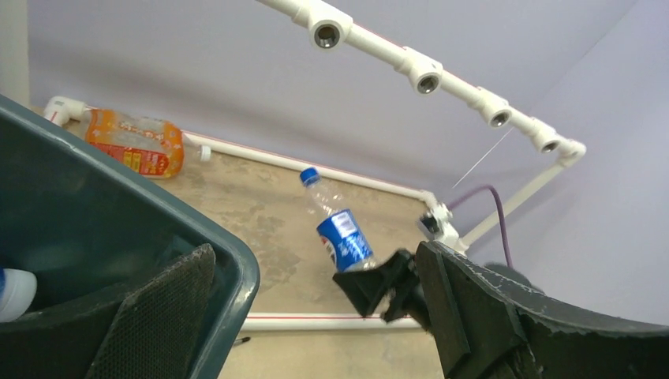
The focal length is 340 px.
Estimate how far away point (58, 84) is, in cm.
56.7
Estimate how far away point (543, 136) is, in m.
0.58
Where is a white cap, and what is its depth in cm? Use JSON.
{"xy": [20, 290], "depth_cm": 19.9}
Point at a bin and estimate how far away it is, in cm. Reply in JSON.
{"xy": [96, 225], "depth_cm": 18.1}
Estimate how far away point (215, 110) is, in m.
0.68
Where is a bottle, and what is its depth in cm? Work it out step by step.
Position in the image: (342, 238)
Opposite edges: (317, 230), (351, 212)
Apparent size = sqrt((351 - 317)^2 + (230 - 212)^2) = 38 px
Real size: about 5.5 cm
Depth = focal length * real size / apparent size = 340 * 5.5 / 38 = 49.2 cm
